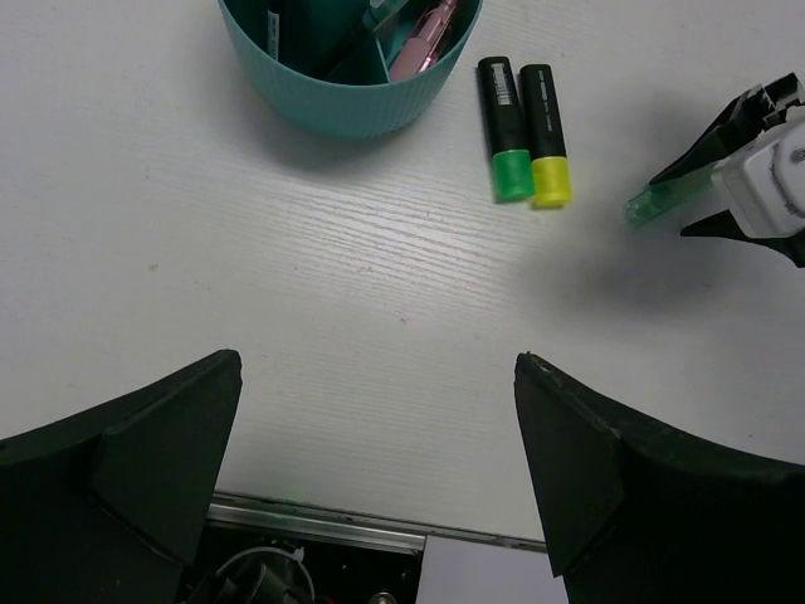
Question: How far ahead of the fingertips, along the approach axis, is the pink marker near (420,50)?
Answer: 23.3cm

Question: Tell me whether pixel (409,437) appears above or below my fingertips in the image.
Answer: below

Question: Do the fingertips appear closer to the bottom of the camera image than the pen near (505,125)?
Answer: yes

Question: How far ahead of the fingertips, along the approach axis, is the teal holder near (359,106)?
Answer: 18.2cm

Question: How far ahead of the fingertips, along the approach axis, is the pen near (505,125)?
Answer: 24.0cm

